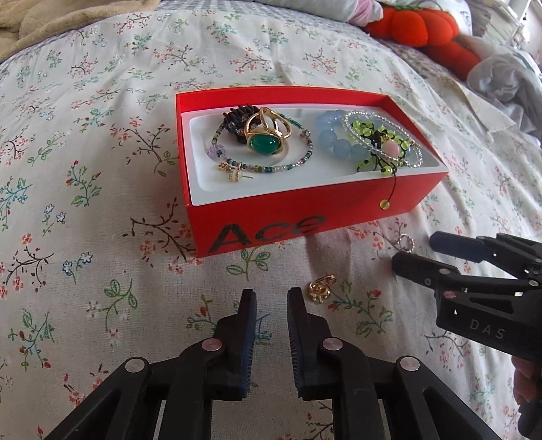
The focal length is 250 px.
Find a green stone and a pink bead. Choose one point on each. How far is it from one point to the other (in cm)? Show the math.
Green stone: pixel (264, 144), depth ≈ 13.3 cm
Pink bead: pixel (390, 147), depth ≈ 13.4 cm
Gap across the image ≈ 7.6 cm
Depth gap = 13.4 - 13.3 = 0.1 cm
Distance = √(gap across the image² + depth gap²) = √(7.6² + 0.1²) = 7.6 cm
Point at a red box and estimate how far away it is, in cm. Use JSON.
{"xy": [236, 223], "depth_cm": 12.3}
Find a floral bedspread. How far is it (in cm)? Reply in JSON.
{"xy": [98, 284], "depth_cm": 12.0}
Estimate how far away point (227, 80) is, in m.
0.263
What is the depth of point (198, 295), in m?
0.133
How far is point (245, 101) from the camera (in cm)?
15.8
